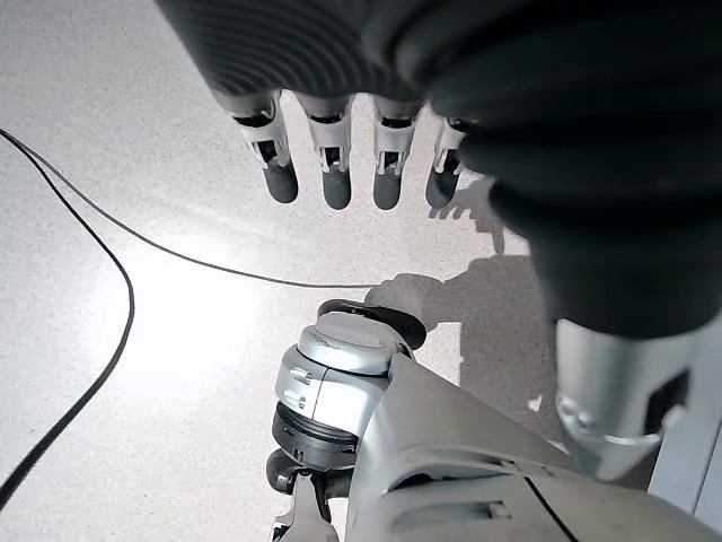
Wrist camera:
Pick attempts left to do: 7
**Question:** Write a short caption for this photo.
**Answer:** A robot's hand and silver limb are seen from above a pale speckled floor.

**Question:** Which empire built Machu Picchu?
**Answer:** The Inca Empire built Machu Picchu.

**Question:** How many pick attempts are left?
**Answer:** There are 7 pick attempts left.

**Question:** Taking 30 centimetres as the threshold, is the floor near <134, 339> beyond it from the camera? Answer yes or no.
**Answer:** Yes

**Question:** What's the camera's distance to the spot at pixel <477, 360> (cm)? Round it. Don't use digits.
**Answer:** Sixty-four centimetres

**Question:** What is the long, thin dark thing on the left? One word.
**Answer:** Cable

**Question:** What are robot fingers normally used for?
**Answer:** They are normally used for gripping and handling objects.

